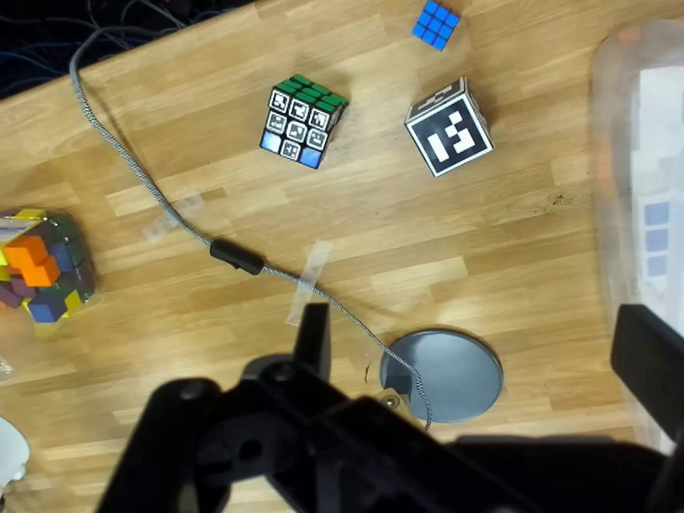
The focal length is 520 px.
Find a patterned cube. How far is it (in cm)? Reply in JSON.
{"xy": [306, 107], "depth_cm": 43.4}
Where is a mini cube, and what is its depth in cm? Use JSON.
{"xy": [444, 120], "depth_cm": 42.5}
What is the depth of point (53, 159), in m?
0.56
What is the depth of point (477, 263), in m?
0.55
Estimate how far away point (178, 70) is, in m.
0.49
